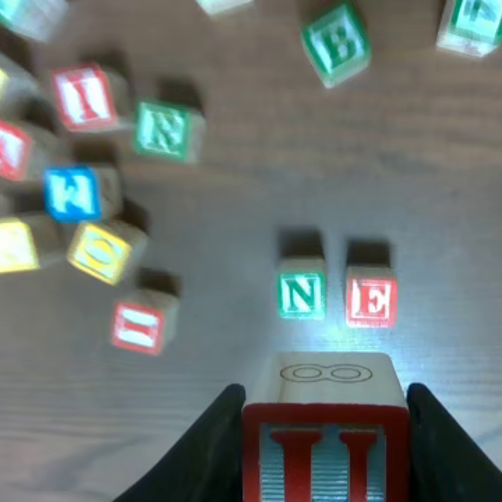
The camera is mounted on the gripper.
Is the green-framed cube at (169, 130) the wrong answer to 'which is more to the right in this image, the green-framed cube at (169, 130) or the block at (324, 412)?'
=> yes
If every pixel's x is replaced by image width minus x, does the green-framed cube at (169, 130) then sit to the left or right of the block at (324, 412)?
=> right
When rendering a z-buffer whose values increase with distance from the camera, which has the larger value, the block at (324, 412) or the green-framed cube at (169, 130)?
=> the green-framed cube
